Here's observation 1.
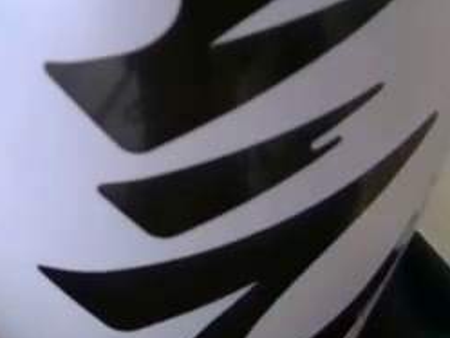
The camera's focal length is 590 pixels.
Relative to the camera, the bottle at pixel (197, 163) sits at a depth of 5.9 cm.
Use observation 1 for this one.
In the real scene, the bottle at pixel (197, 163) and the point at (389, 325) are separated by 4.5 cm, point to point.
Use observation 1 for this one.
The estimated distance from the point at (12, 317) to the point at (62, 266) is 1.3 cm.
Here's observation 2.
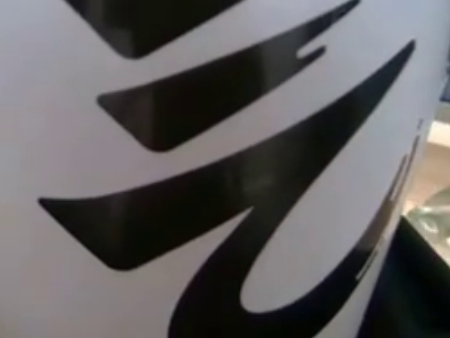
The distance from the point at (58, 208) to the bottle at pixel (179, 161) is 1.4 cm.
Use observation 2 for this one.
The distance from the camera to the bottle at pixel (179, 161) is 6.0 cm.
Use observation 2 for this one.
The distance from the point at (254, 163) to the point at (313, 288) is 2.0 cm.
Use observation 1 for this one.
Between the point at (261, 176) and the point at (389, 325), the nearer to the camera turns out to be the point at (261, 176).
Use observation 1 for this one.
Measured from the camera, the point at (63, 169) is 5.8 cm away.
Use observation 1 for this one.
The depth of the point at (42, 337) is 7.0 cm.
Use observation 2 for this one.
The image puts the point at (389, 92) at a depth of 6.6 cm.
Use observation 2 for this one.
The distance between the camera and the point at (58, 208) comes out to 6.1 cm.
